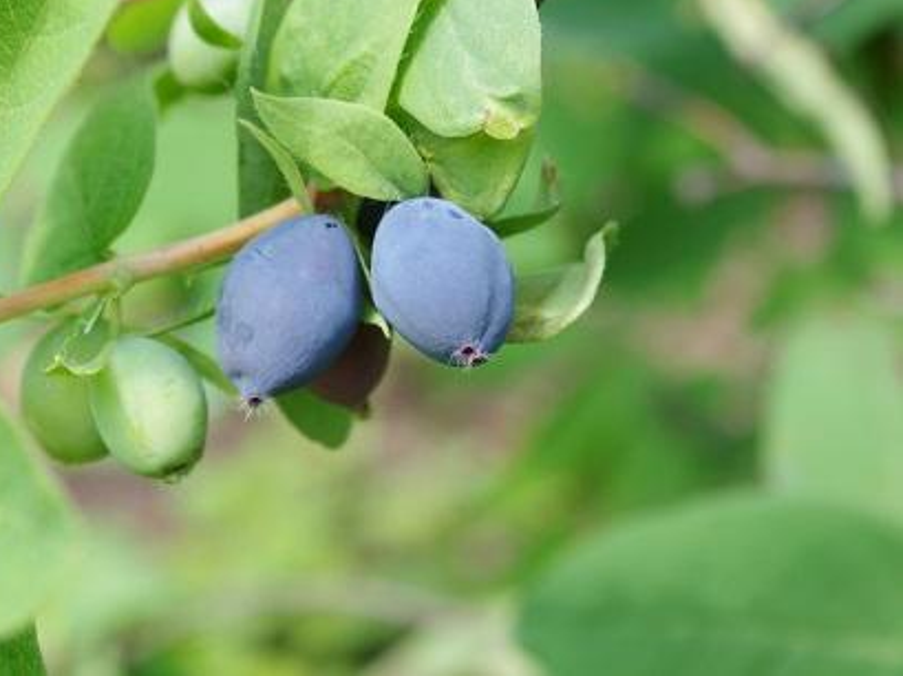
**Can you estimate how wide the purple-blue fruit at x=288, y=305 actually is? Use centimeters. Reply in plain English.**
The purple-blue fruit at x=288, y=305 is roughly 1.1 centimeters across.

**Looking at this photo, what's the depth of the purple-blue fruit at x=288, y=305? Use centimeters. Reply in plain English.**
In camera coordinates, the purple-blue fruit at x=288, y=305 has a depth of 21.2 centimeters.

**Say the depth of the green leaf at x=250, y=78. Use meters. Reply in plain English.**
The range from the camera to the green leaf at x=250, y=78 is 0.228 meters.

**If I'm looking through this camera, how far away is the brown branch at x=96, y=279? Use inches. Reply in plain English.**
The estimated depth of the brown branch at x=96, y=279 from the camera is 9.1 inches.

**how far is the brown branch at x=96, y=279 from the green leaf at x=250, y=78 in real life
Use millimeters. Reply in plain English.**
From the green leaf at x=250, y=78 to the brown branch at x=96, y=279 it is 22 millimeters.

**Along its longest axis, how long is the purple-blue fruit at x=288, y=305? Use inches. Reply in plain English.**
Tip to tip, the purple-blue fruit at x=288, y=305 measures about 0.6 inches.

